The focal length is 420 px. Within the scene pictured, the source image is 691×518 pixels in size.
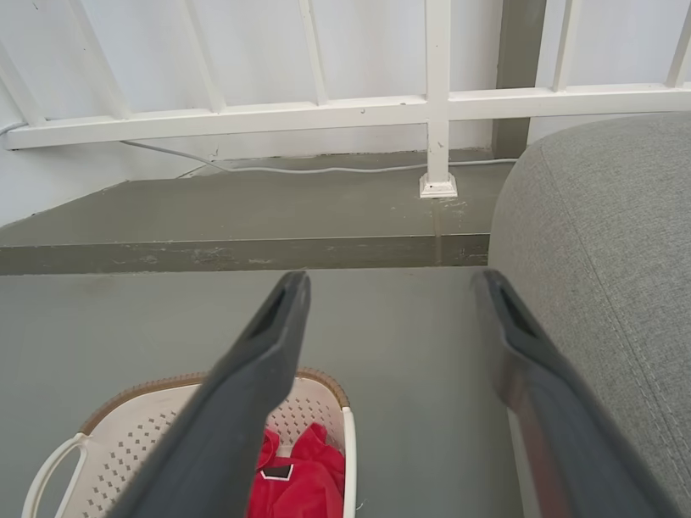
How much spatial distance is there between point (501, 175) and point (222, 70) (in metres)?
0.67

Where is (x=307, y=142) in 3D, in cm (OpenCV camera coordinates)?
(-9.3, -29.1, 104.1)

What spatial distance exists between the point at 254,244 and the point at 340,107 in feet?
0.96

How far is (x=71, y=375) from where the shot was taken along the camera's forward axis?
691 millimetres

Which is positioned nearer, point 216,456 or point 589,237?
point 216,456

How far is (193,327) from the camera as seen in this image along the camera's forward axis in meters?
0.73

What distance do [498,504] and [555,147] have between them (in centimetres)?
38.8

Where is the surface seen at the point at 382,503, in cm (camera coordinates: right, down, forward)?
(4.2, 27.4, 46.8)

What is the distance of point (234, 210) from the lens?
2.836ft

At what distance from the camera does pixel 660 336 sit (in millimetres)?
220

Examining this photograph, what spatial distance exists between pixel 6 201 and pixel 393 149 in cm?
86.4

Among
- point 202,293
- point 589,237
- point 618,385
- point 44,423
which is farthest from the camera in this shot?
point 202,293

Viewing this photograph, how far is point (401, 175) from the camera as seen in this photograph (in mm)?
889

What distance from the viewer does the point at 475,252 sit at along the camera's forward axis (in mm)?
726

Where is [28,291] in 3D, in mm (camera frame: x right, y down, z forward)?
(-642, 65, 873)

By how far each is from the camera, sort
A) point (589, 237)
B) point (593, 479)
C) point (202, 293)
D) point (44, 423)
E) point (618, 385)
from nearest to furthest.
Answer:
1. point (593, 479)
2. point (618, 385)
3. point (589, 237)
4. point (44, 423)
5. point (202, 293)

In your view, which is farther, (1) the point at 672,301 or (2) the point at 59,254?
(2) the point at 59,254

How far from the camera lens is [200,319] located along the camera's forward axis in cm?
74.4

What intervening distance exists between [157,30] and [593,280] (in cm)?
99.5

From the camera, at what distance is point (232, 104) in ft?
3.28

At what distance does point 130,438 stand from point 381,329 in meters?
0.36

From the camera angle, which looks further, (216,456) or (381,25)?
(381,25)

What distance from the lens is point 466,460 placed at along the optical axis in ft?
1.60
